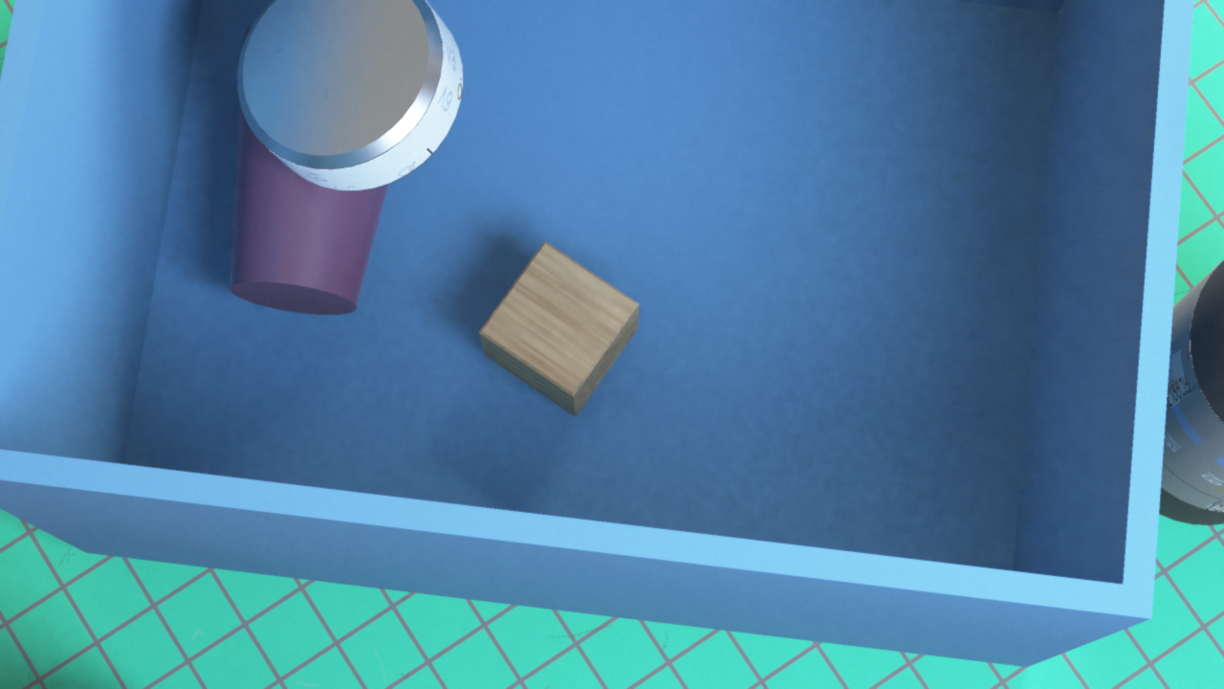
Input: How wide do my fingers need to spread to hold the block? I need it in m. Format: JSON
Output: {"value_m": 0.054}
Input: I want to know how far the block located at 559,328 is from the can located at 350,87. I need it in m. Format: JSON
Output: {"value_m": 0.133}
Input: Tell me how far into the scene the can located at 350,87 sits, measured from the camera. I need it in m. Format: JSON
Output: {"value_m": 0.847}
